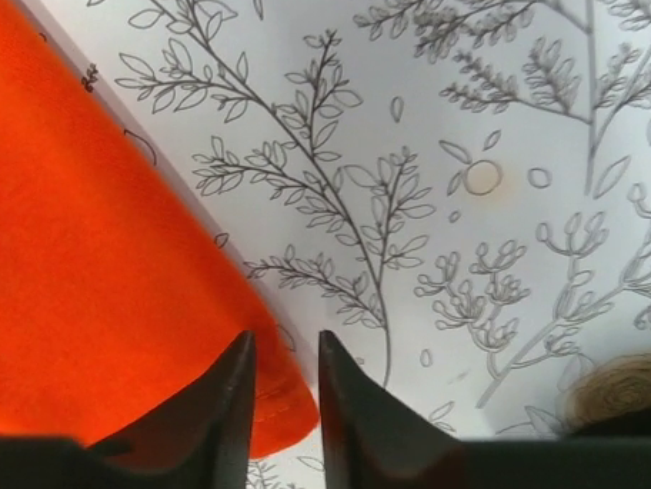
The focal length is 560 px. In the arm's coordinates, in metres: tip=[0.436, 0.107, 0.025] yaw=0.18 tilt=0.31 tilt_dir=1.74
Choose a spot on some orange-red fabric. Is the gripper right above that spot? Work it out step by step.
Orange-red fabric: pixel (27, 286)
Going straight down, the gripper lands at: (285, 313)
Gap right in the image ≈ -0.069 m
Gap up in the image ≈ 0.012 m
Image right, in the arm's axes = (cos(yaw), sin(yaw)) = (cos(0.18), sin(0.18)) = (0.984, 0.179)
Image up, in the arm's axes = (-sin(yaw), cos(yaw)) = (-0.179, 0.984)
Move = gap right · image right + gap up · image up = -0.069 · (0.984, 0.179) + 0.012 · (-0.179, 0.984) = (-0.070, -0.001) m
Target = tip + move = (0.436, 0.107) + (-0.070, -0.001) = (0.366, 0.106) m
Distance to move = √((-0.070)² + (-0.001)²) = 0.070 m
Lined up (within 0.02 m)? 0.070 ≥ 0.02, so no
